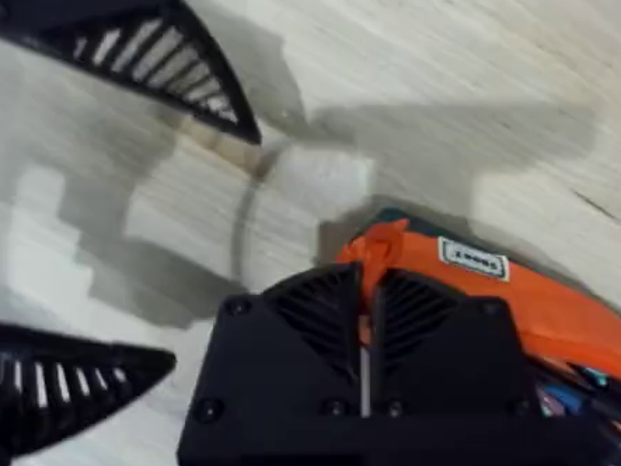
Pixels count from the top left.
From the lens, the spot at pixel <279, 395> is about 5 inches away.
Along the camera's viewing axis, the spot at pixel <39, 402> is 7 inches out.
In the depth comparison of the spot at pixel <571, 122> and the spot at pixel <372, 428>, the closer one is the spot at pixel <372, 428>.
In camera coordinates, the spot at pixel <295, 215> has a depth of 12 inches.
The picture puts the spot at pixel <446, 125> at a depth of 11 inches.
